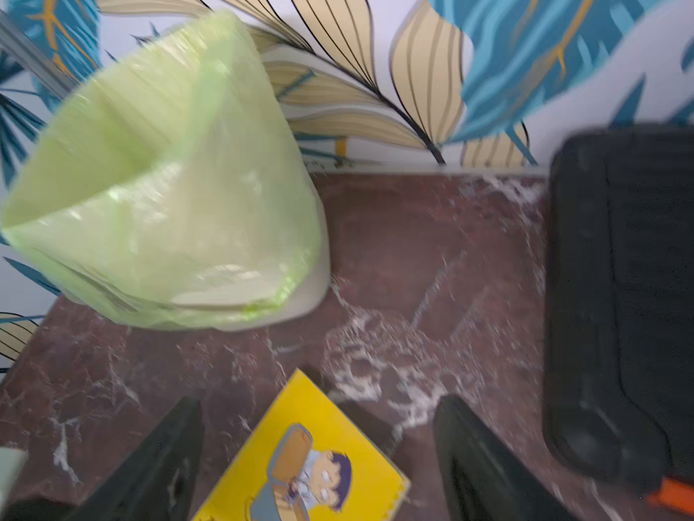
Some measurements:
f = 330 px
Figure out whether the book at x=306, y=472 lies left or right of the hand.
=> Left.
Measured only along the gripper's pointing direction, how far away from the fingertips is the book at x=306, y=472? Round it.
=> About 12 centimeters.
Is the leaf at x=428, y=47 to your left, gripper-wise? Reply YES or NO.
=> NO.
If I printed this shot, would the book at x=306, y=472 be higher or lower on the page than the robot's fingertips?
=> Lower.
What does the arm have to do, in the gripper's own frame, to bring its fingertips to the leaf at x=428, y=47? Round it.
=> Right by 12 centimeters, then up by 8 centimeters, then forward by 34 centimeters.
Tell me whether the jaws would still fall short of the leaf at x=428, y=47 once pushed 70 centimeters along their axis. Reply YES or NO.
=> NO.
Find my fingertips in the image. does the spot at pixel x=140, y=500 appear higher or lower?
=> Lower.
